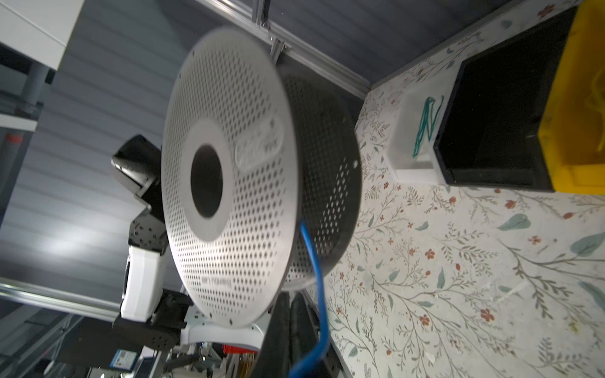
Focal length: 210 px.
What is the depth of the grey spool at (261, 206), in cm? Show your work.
Physical size ≈ 13.9 cm
Edges: (261, 47), (261, 314)
Apparent size = 314 − 47 = 267 px
Depth = focal length × physical size / apparent size = 210 × 13.9 / 267 = 10.9 cm
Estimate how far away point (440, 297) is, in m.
0.32
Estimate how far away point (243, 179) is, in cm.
12.9
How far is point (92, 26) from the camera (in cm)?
63.8
